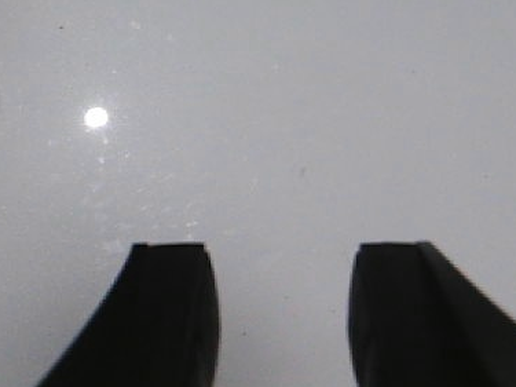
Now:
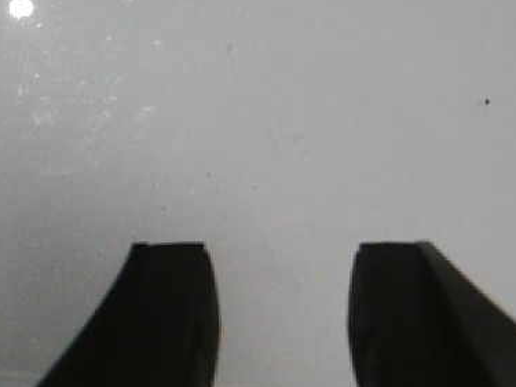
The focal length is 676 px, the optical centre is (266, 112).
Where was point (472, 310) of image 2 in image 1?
on the gripper
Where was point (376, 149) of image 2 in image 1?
hidden
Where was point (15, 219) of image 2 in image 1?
hidden
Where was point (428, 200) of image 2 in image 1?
hidden
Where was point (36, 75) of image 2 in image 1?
[123, 202]
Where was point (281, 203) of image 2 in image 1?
hidden
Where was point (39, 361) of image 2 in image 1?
out of view
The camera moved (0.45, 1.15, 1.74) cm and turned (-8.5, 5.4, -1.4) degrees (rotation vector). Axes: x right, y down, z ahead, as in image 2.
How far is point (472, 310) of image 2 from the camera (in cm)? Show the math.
Match in image 1: it moves with the camera, so can't triangulate
Estimated depth ≈ 8.9 cm
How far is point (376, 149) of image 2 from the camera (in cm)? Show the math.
Match in image 1: hidden, so can't triangulate
Estimated depth ≈ 36.6 cm
